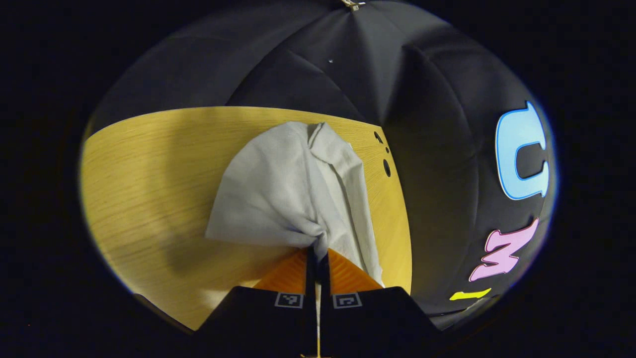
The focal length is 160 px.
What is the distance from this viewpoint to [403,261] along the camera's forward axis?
41.9 cm

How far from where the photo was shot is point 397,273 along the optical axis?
1.196 ft

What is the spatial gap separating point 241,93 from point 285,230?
0.511 metres

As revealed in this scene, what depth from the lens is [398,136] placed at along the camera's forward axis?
45.8cm

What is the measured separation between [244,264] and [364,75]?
0.569m

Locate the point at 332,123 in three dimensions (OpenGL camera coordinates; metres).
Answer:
(0.024, 0.104, -0.231)

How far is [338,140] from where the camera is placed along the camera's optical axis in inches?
7.17

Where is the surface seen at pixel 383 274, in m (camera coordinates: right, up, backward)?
(0.148, -0.235, -0.279)

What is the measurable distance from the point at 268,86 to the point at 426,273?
3.427 ft

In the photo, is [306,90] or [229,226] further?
[306,90]

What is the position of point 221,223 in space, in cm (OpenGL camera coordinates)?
(-6.7, -3.3, -9.4)

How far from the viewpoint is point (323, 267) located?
0.100 meters

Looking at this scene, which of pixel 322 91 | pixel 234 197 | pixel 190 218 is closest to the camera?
pixel 190 218

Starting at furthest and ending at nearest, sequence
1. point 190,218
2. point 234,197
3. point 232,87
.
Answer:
point 232,87, point 234,197, point 190,218

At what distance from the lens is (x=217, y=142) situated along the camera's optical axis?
0.103 metres

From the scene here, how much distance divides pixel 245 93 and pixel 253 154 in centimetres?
45.7

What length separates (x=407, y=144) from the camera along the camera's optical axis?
0.445m

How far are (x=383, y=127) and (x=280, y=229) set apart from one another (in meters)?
0.514

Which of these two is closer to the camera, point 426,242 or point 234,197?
point 234,197

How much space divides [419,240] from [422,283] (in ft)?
0.970

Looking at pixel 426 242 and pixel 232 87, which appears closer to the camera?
pixel 232 87

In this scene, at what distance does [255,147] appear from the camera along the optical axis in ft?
0.384

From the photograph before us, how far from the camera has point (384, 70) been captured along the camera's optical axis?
344mm
